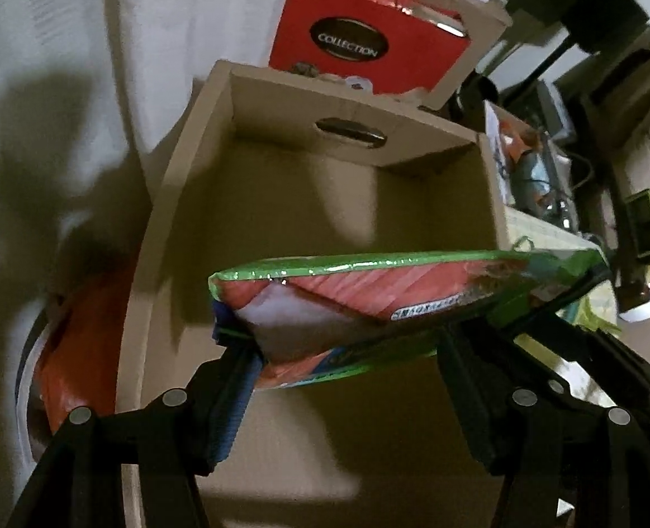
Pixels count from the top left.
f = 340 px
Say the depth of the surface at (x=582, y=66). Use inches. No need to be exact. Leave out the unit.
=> 29
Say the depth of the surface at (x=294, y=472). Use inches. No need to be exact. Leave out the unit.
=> 9
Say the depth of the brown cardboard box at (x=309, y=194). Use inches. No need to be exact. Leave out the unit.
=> 12
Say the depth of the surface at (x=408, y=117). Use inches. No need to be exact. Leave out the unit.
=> 10
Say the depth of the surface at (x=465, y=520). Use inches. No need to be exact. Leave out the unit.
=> 7
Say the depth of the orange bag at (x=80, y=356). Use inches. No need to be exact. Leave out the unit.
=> 12
